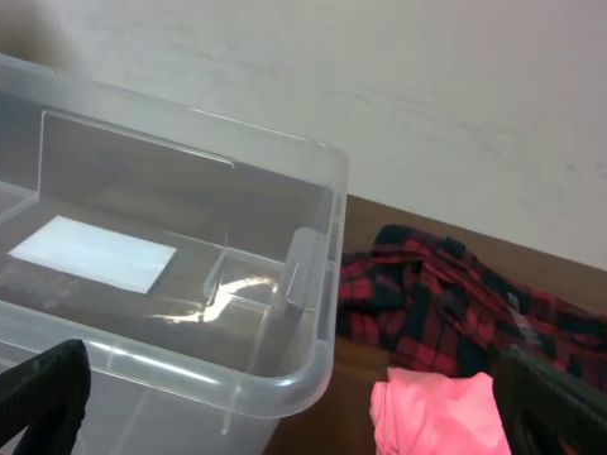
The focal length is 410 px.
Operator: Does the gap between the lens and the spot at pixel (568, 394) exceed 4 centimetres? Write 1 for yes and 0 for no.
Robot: 1
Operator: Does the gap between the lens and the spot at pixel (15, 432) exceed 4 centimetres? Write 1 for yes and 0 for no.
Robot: 1
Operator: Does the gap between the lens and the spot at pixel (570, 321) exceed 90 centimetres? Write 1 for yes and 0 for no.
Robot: 0
